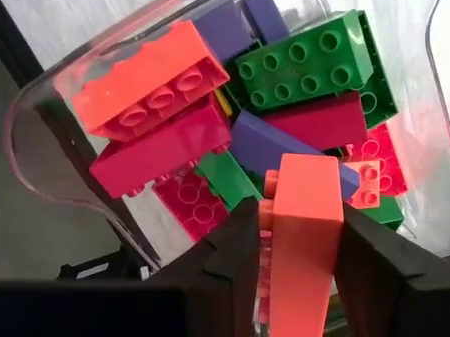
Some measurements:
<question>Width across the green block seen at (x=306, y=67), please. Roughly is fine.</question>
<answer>The physical width of the green block seen at (x=306, y=67) comes out to 3cm.</answer>
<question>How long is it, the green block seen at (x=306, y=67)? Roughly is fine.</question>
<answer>End to end, the green block seen at (x=306, y=67) spans about 6cm.</answer>
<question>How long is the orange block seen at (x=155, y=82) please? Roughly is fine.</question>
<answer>Tip to tip, the orange block seen at (x=155, y=82) measures about 6cm.</answer>
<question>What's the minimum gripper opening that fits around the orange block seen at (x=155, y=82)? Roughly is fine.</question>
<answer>The width of the orange block seen at (x=155, y=82) is 3cm.</answer>
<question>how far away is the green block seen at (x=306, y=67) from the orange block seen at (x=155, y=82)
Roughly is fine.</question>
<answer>The segment joining the orange block seen at (x=155, y=82) and the green block seen at (x=306, y=67) has a length of 7cm.</answer>
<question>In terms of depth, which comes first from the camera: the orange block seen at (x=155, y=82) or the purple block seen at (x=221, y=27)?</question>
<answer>In the comparison between the orange block seen at (x=155, y=82) and the purple block seen at (x=221, y=27), the closer to the camera is the orange block.</answer>
